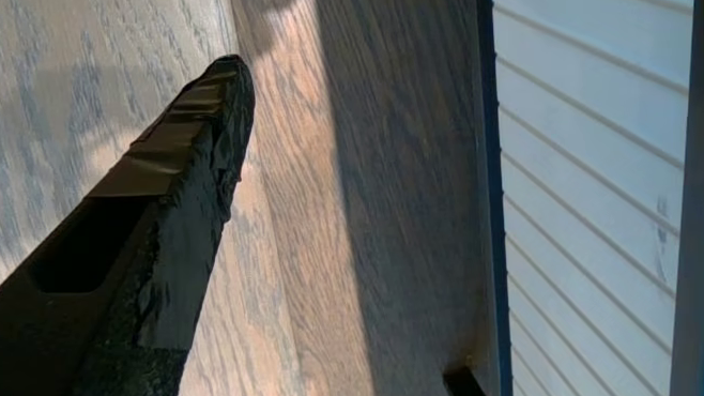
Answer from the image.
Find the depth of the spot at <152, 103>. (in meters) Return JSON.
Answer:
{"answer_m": 0.367}
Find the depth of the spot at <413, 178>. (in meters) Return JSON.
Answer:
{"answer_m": 0.426}
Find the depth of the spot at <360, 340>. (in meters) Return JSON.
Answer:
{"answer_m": 0.465}
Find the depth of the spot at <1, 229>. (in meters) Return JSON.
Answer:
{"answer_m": 0.376}
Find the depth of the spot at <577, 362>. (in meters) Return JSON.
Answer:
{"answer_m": 0.266}
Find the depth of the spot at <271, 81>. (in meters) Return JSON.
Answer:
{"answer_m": 0.378}
